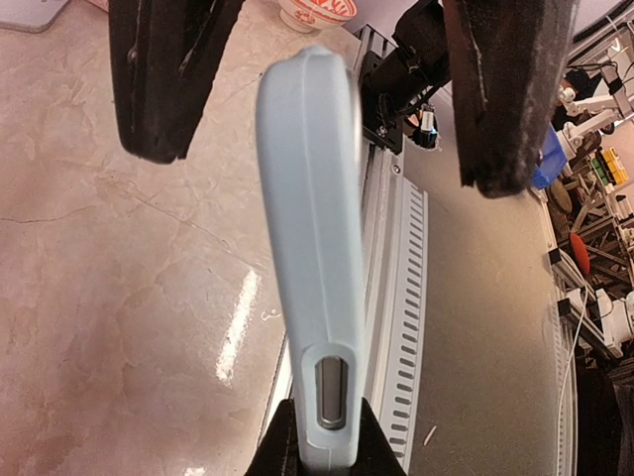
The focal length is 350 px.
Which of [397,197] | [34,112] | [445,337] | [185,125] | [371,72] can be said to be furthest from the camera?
[371,72]

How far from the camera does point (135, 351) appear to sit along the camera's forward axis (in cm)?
16.6

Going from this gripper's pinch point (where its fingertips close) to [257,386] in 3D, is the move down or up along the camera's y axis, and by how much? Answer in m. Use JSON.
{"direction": "down", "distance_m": 0.038}

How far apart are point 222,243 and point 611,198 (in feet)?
13.093

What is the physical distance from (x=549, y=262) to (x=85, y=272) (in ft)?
2.340

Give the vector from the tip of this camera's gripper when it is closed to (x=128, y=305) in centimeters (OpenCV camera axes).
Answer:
(-10.7, -1.3, 7.9)

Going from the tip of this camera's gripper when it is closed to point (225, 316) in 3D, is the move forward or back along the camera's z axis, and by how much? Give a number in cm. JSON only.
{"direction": "forward", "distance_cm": 11.1}

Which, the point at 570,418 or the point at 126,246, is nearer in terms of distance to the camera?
the point at 126,246

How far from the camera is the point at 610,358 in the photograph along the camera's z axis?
635 millimetres

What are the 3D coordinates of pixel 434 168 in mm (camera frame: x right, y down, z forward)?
(149, -90, 428)

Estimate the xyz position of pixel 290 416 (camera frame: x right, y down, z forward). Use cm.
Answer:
(-0.6, 4.0, 7.3)

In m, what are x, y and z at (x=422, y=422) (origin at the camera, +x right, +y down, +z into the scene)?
(0.086, 0.152, 0.253)

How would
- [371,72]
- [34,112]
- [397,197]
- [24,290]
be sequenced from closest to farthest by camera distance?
[24,290], [34,112], [397,197], [371,72]

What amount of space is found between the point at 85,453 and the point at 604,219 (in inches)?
149.77

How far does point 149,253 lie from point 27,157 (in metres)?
0.106

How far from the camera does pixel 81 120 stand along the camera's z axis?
194 millimetres

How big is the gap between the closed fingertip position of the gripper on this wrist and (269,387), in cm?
11.9

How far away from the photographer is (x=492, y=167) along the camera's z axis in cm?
4.7

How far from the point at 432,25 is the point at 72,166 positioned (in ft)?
1.184

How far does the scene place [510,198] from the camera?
56.7 cm

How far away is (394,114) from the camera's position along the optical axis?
1.326 feet

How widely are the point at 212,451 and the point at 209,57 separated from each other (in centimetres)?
19.0

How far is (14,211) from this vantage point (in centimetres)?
14.9

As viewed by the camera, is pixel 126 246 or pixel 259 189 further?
pixel 259 189

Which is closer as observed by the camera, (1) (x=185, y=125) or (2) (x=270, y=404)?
(1) (x=185, y=125)

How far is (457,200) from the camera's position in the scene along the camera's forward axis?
429mm

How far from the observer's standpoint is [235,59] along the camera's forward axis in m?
0.306
